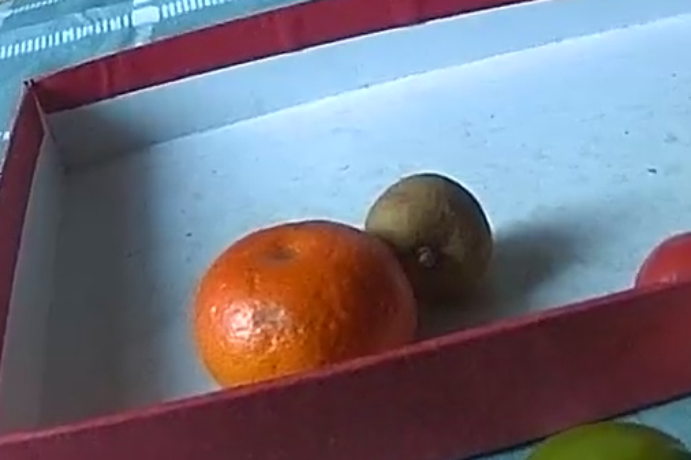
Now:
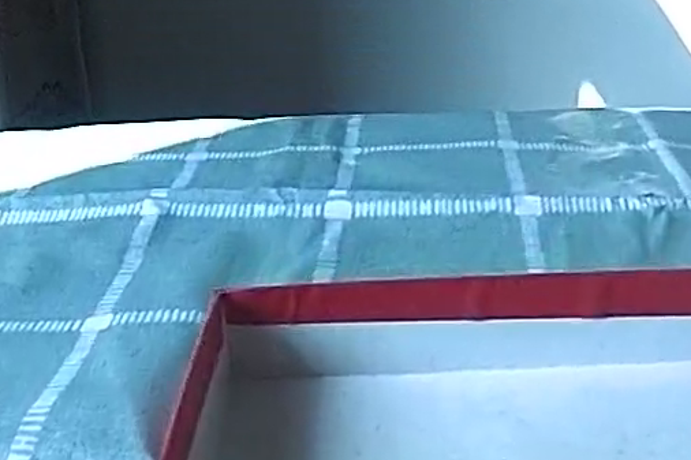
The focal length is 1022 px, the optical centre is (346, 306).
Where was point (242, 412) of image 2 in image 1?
[76, 194]
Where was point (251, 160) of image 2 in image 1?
[55, 3]
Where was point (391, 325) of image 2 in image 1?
[209, 75]
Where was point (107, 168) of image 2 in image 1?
out of view
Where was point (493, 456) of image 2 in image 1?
[337, 165]
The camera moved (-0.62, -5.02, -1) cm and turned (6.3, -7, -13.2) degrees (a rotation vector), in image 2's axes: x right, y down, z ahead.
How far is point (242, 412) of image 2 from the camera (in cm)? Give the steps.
In image 1: (76, 194)
Lens distortion: too large to triangulate
Depth: about 33.9 cm
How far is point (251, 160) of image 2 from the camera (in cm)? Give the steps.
In image 1: (55, 3)
Lens distortion: too large to triangulate
Depth: about 56.9 cm
